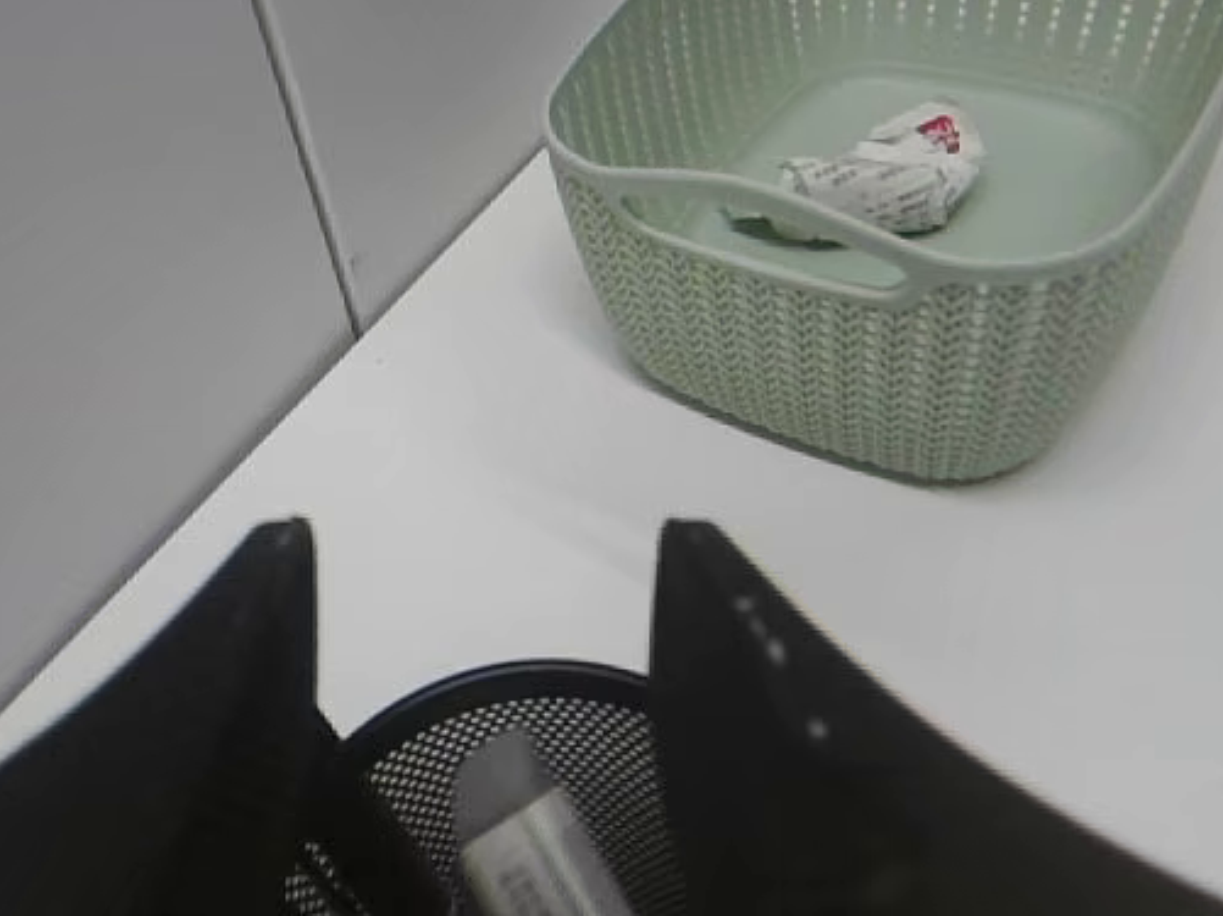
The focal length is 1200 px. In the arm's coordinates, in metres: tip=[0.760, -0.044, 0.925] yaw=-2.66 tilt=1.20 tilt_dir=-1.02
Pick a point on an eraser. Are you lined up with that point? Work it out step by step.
Eraser: at (528, 858)
Going straight down, the gripper lands: below the picture
Error right in the picture ≈ -0.006 m
Error up in the picture ≈ 0.012 m
Picture right, in the arm's axes = (cos(yaw), sin(yaw)) = (cos(-2.66), sin(-2.66)) = (-0.886, -0.463)
Picture up, in the arm's axes = (-sin(yaw), cos(yaw)) = (0.463, -0.886)
Move = error right · picture right + error up · picture up = -0.006 · (-0.886, -0.463) + 0.012 · (0.463, -0.886) = (0.011, -0.008) m
New position = tip + move = (0.760, -0.044) + (0.011, -0.008) = (0.771, -0.052) m
Distance to move = √(0.011² + (-0.008)²) = 0.014 m
Lined up (within 0.02 m)? 0.014 < 0.02, so yes
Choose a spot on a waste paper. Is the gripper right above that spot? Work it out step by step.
Waste paper: at (875, 181)
Going straight down, the gripper lands: below the picture
Error right in the picture ≈ 0.108 m
Error up in the picture ≈ 0.249 m
Picture right, in the arm's axes = (cos(yaw), sin(yaw)) = (cos(-2.66), sin(-2.66)) = (-0.886, -0.463)
Picture up, in the arm's axes = (-sin(yaw), cos(yaw)) = (0.463, -0.886)
Move = error right · picture right + error up · picture up = 0.108 · (-0.886, -0.463) + 0.249 · (0.463, -0.886) = (0.020, -0.271) m
New position = tip + move = (0.760, -0.044) + (0.020, -0.271) = (0.780, -0.315) m
Distance to move = √(0.020² + (-0.271)²) = 0.272 m
Lined up (within 0.02 m)? 0.272 ≥ 0.02, so no
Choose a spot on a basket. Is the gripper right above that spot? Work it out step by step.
Basket: at (818, 370)
Going straight down, the gripper lands: below the picture
Error right in the picture ≈ 0.067 m
Error up in the picture ≈ 0.146 m
Picture right, in the arm's axes = (cos(yaw), sin(yaw)) = (cos(-2.66), sin(-2.66)) = (-0.886, -0.463)
Picture up, in the arm's axes = (-sin(yaw), cos(yaw)) = (0.463, -0.886)
Move = error right · picture right + error up · picture up = 0.067 · (-0.886, -0.463) + 0.146 · (0.463, -0.886) = (0.008, -0.160) m
New position = tip + move = (0.760, -0.044) + (0.008, -0.160) = (0.768, -0.204) m
Distance to move = √(0.008² + (-0.160)²) = 0.160 m
Lined up (within 0.02 m)? 0.160 ≥ 0.02, so no
